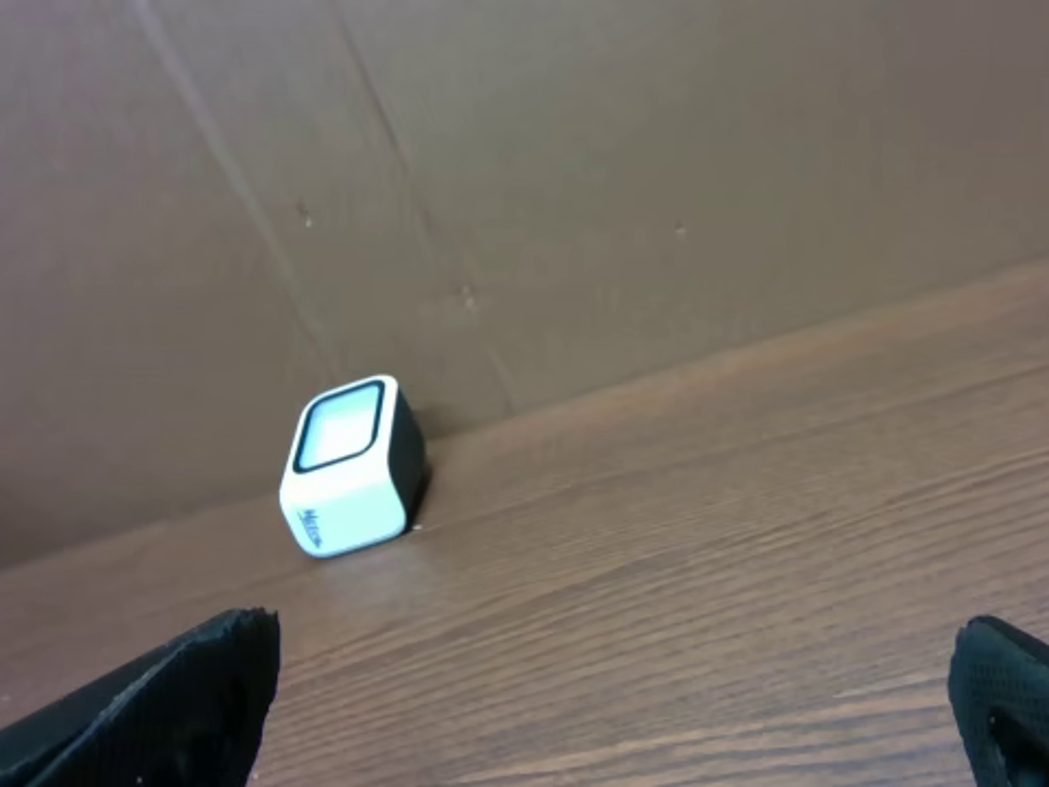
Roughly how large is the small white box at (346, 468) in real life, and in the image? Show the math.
Physical span: about 11.2 cm
Endpoints: (280, 490), (423, 443)
Apparent span = sqrt((423 - 280)^2 + (490 - 443)^2) = 151 px
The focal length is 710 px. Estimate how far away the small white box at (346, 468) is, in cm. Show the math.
Distance from the camera = focal length * physical span / apparent span = 710 * 11.2 / 151 = 52.7 cm
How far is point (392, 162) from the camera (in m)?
0.566
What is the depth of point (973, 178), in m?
0.560
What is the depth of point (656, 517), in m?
0.441
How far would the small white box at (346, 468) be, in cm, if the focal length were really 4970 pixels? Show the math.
Distance from the camera = focal length * physical span / apparent span = 4970 * 11.2 / 151 = 368.6 cm
